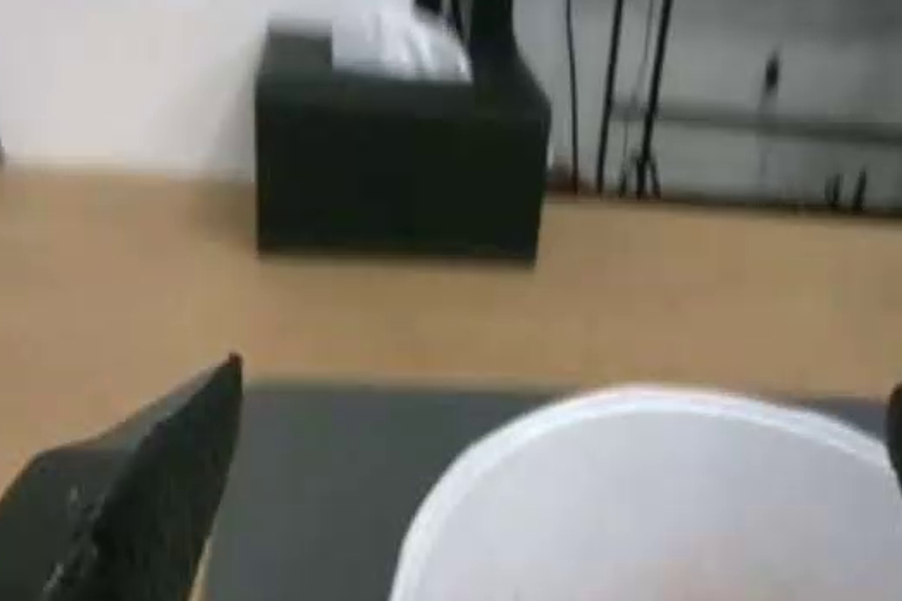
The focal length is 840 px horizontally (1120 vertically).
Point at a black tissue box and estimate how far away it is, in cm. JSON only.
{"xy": [374, 164], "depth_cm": 56.9}
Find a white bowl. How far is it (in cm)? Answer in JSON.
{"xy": [730, 522], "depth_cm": 31.9}
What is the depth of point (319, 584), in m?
0.372
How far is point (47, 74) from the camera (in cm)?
62.6
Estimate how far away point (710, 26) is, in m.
2.949
